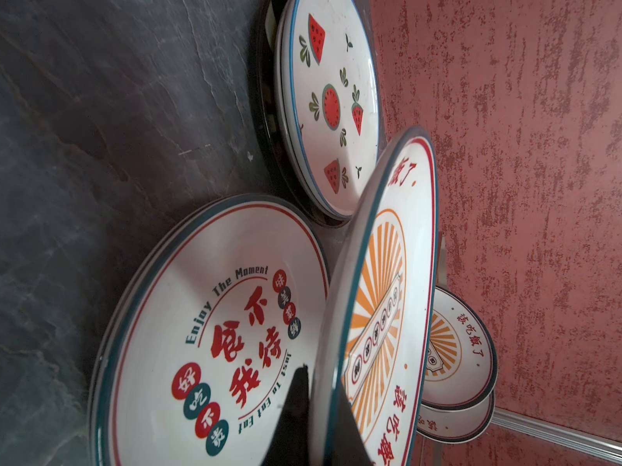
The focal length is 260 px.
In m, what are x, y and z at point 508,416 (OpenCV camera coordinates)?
(0.590, 0.512, 0.773)

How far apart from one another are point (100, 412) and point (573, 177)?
25.56 inches

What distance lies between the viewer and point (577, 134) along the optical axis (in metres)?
0.414

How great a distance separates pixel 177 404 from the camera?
15.0 centimetres

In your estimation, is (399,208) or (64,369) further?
(399,208)

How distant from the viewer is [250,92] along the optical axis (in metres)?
0.211

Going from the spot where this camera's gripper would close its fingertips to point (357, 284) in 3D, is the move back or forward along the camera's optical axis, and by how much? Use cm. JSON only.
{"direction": "back", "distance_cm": 2.3}

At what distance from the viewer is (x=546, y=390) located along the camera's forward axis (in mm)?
678

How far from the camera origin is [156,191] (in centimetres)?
15.1

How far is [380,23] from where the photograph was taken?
18.60 inches

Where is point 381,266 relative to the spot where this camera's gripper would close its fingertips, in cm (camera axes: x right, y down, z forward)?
(4.1, -3.2, 6.0)

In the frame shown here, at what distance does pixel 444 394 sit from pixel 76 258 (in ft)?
1.270

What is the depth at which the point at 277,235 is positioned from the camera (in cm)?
21.2

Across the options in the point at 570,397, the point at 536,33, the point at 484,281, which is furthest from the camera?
the point at 570,397

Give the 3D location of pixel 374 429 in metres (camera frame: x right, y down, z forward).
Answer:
(0.040, 0.115, 0.163)

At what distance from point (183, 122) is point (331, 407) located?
6.55 inches

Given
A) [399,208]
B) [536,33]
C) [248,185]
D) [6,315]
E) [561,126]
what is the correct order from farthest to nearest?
[561,126]
[536,33]
[248,185]
[399,208]
[6,315]

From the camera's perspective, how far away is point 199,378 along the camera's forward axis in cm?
16.3

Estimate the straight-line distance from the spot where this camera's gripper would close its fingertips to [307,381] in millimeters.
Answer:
12

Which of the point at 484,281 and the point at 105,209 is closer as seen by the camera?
the point at 105,209

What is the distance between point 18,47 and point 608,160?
66.8 centimetres

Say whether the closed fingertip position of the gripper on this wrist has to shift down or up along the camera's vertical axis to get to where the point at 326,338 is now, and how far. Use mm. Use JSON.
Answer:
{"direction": "up", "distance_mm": 25}

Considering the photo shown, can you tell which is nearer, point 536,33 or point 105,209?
point 105,209

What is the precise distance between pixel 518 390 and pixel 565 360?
17.2 cm

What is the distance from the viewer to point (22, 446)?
10.7cm

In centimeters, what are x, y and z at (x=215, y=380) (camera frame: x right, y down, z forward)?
(-6.2, 9.1, 17.3)
